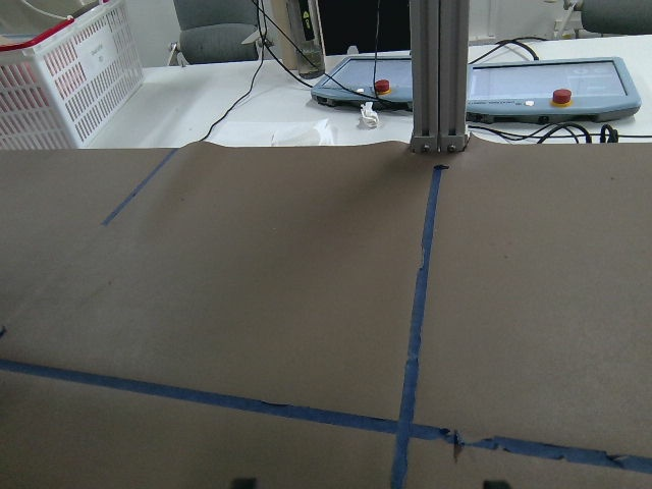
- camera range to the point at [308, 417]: 35 cm
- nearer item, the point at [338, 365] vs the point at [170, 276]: the point at [338, 365]
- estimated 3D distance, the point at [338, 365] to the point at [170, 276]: 22 cm
